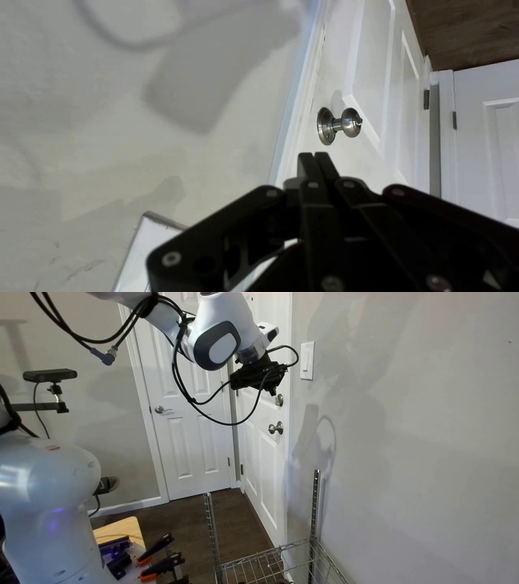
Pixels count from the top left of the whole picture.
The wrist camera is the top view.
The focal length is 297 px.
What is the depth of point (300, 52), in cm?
48.5
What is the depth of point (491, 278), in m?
0.090
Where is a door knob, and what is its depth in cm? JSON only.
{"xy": [351, 122], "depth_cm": 51.4}
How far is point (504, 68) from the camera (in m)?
1.482
